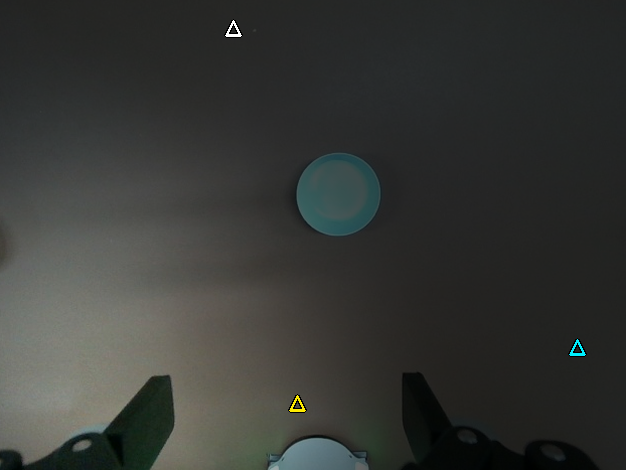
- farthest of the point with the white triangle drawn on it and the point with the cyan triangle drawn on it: point with the cyan triangle drawn on it
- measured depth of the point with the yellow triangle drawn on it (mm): 698
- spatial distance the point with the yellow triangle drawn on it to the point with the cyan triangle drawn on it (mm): 491
